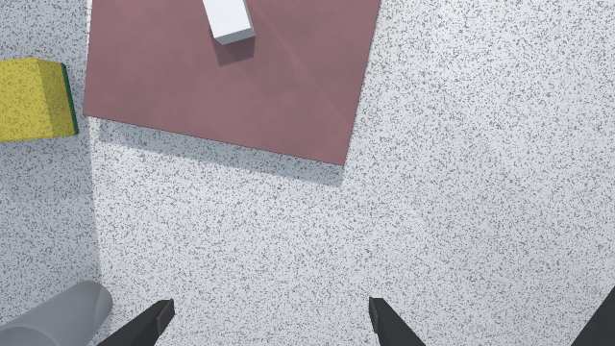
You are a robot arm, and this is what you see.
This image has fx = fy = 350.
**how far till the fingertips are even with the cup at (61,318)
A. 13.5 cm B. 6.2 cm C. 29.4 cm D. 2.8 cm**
A. 13.5 cm

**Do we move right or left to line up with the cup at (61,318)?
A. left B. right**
A. left

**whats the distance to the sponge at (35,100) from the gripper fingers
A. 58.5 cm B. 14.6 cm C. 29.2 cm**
C. 29.2 cm

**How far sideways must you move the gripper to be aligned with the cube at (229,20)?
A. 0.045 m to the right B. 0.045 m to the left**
B. 0.045 m to the left

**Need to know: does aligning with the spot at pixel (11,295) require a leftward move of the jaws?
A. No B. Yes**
B. Yes

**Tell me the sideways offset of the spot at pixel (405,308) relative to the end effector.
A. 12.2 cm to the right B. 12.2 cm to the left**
A. 12.2 cm to the right

